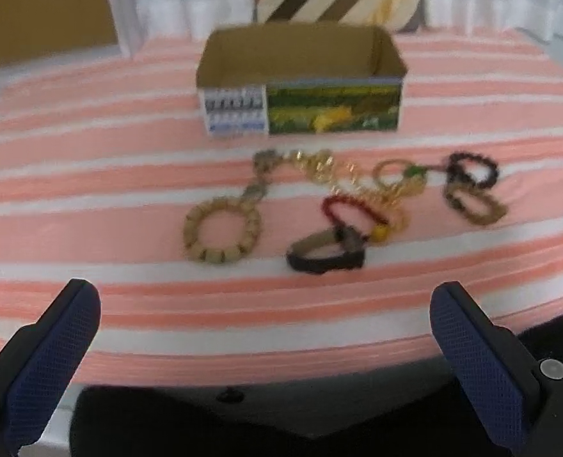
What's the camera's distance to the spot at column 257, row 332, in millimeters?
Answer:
Roughly 337 millimeters
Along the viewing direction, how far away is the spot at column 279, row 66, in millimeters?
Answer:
Roughly 640 millimeters
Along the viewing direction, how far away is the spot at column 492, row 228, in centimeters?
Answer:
Roughly 40.0 centimeters
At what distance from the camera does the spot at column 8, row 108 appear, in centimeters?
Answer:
Roughly 63.7 centimeters
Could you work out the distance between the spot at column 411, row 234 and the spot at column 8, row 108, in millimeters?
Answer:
Roughly 768 millimeters
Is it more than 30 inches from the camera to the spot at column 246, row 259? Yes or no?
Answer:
No
